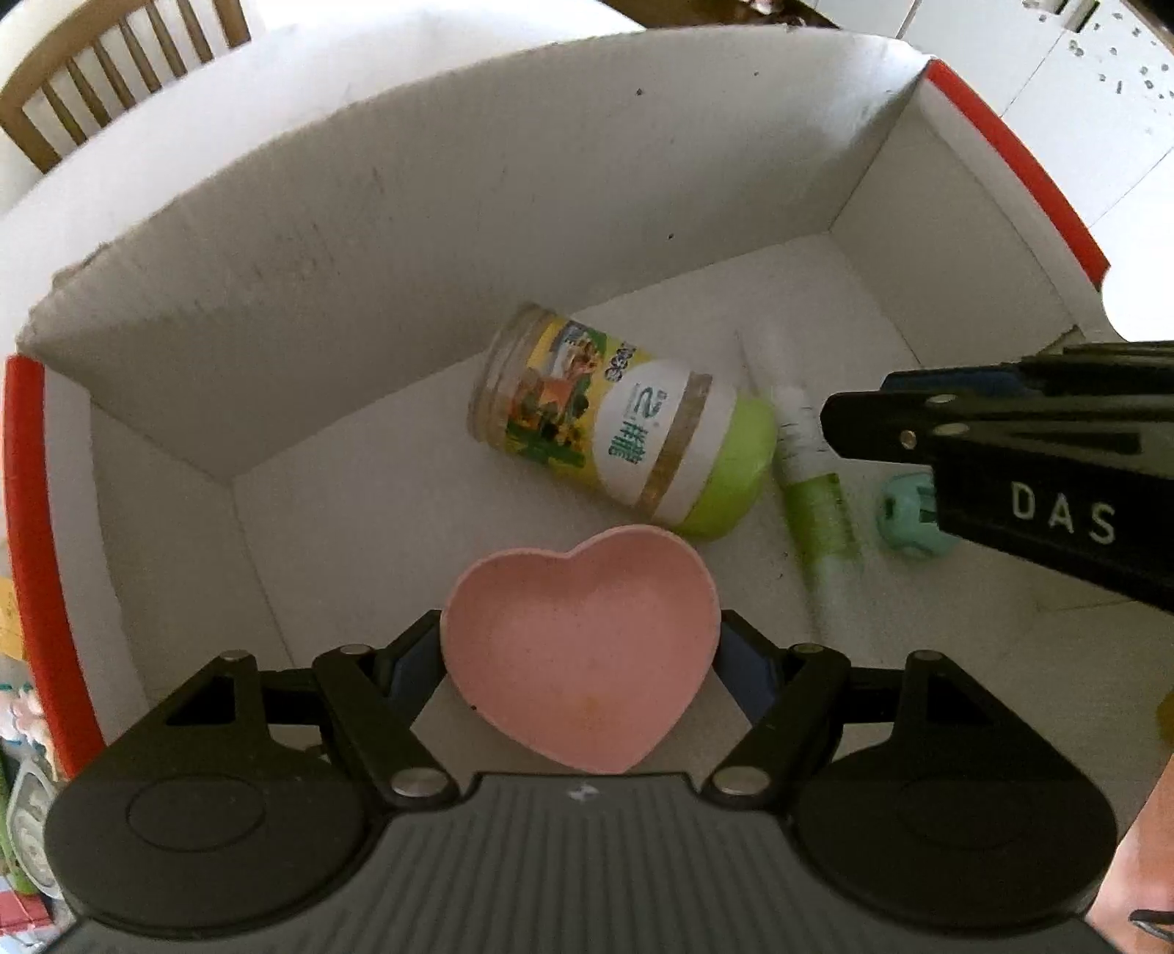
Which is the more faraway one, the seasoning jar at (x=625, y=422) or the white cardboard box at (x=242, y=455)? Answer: The white cardboard box
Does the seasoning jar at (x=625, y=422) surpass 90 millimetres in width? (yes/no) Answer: No
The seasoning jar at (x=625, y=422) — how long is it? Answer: Around 73 millimetres
